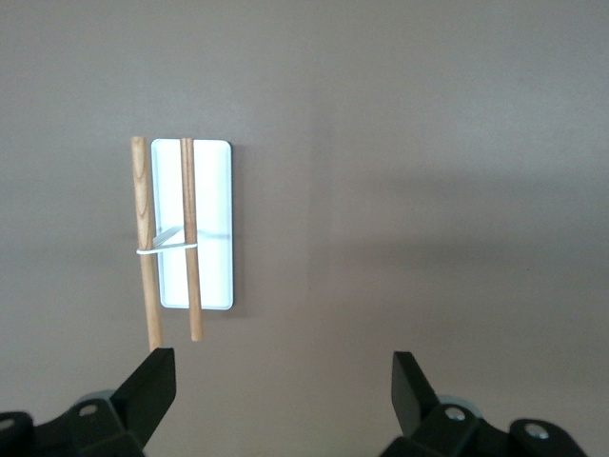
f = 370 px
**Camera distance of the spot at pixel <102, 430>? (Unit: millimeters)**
That's 95 millimeters.

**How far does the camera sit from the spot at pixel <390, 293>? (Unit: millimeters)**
The spot at pixel <390, 293> sits about 537 millimeters away.

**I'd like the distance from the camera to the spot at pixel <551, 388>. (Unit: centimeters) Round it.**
56 centimeters from the camera.

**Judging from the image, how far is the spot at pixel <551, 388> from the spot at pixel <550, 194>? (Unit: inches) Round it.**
~12 inches

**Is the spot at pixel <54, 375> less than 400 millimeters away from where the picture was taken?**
no

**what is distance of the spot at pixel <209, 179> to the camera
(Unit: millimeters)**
Somewhere near 502 millimeters.

